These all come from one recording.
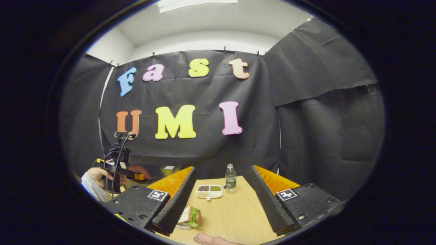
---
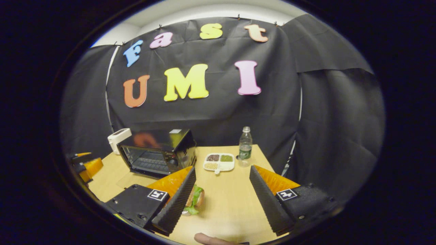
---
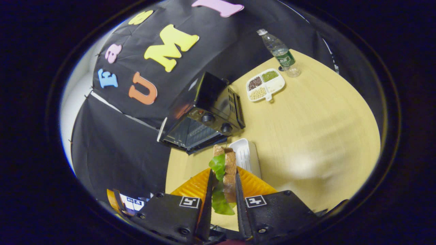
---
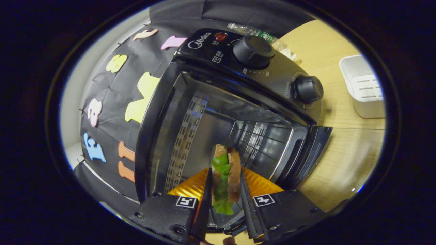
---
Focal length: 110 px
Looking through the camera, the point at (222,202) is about 4 inches away.
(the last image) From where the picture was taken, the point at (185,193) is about 3 inches away.
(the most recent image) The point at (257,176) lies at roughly 4 inches from the camera.
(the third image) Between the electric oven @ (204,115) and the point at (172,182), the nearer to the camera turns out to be the electric oven @ (204,115).
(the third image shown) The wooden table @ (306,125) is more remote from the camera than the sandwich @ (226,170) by 3 inches.
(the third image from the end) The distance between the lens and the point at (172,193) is 3 inches.
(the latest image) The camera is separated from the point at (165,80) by 3 inches.
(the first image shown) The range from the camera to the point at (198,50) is 35 inches.
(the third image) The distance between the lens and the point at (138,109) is 35 inches.
